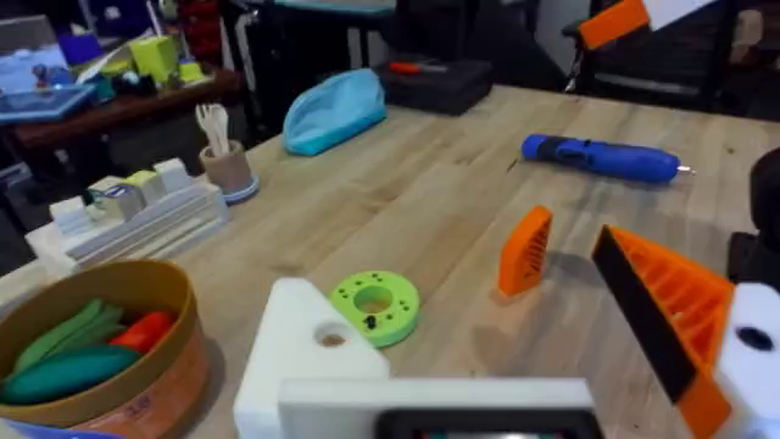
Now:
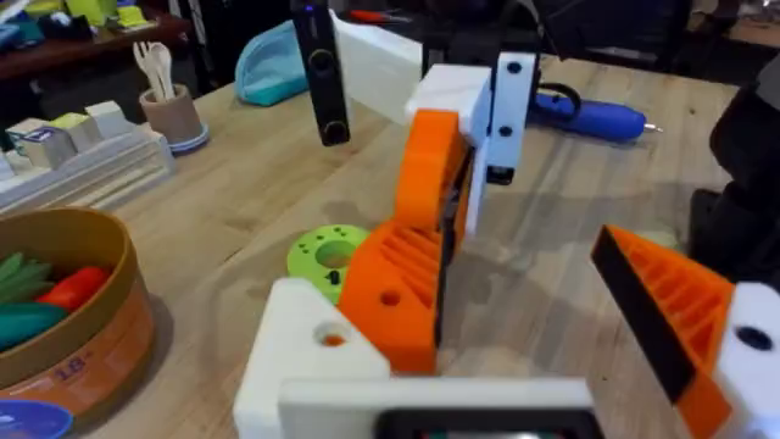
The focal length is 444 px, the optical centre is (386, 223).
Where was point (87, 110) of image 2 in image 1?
[155, 167]
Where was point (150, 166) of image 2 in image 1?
[207, 215]
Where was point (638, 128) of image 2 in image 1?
[671, 171]
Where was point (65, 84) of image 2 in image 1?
[129, 132]
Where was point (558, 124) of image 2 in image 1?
[590, 168]
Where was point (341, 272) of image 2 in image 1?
[378, 317]
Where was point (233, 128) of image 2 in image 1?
[280, 178]
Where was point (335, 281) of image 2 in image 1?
[372, 325]
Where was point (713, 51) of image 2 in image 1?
[760, 83]
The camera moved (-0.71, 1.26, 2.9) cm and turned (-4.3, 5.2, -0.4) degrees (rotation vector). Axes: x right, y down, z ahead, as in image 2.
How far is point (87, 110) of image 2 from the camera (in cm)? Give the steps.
Match in image 1: (155, 167)
Lens distortion: small
Corrected for the turn = (155, 167) rotated by (4.3, -5.2, 0.4) degrees = (98, 127)
Disparity in y = 127 - 110 = 17 px
Pixels from centre = 127 - 223 = -96 px
Depth = (focal length * move down - pixels from centre * move ahead) / disparity = (444 * 1.26 - (-96) * 2.9) / 17 = (559.44 - (-278.4)) / 17 = 837.84 / 17 = 49.3 cm
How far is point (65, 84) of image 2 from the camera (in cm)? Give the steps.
Match in image 1: (129, 132)
Lens distortion: small
Corrected for the turn = (129, 132) rotated by (4.3, -5.2, 0.4) degrees = (67, 88)
Disparity in y = 88 - 84 = 4 px, too small to triangulate
Depth ≈ 248.2 cm
